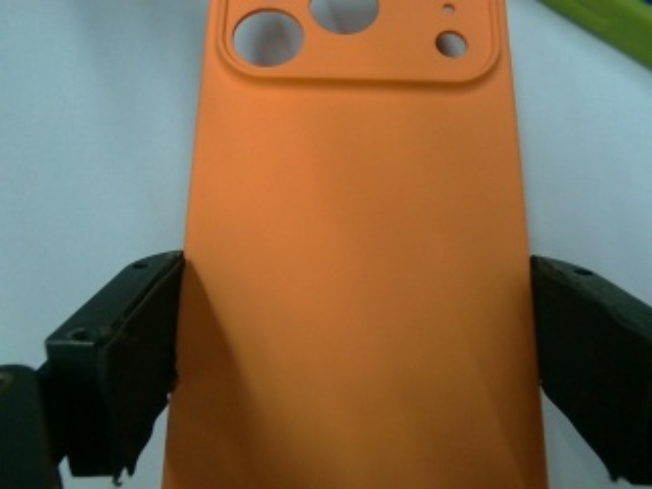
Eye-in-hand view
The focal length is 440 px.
How far back from the lens is pixel (422, 58)? A rough figure will do. Don't use digits. Answer: Nine centimetres.
Give me the depth of the case near (357, 204). A rough figure will do. Don't use digits. Answer: Nine centimetres.
Which one is closer up, pixel (27, 422) or pixel (214, 56)? Answer: Pixel (27, 422).
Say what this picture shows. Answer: An orange phone case sits between your two black gripper fingers, above a pale surface.
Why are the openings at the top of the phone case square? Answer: They aren't square; the openings are round.
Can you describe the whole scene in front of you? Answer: Your dark gripper fingers are on either side of an orange phone case with a raised camera panel and round holes at its top. Behind it is a plain, pale surface. Part of a green object shows in the upper right corner.
Range to pixel (280, 382)? A rough figure will do. Don't use digits. Answer: Eight centimetres.
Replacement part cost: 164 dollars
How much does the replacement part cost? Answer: The replacement part costs 164 dollars.
